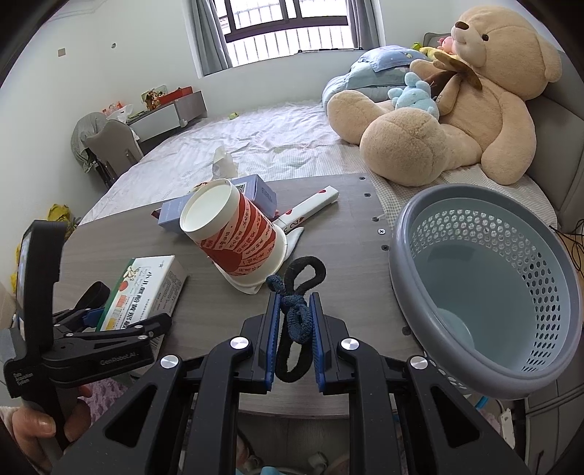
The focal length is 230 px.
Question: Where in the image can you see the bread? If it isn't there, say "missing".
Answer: missing

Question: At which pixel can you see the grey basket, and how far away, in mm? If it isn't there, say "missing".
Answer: (402, 234), 190mm

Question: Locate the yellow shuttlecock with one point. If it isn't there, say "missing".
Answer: missing

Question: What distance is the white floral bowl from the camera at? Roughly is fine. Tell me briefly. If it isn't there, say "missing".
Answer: missing

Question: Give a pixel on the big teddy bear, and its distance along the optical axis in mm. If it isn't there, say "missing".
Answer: (456, 110), 506mm

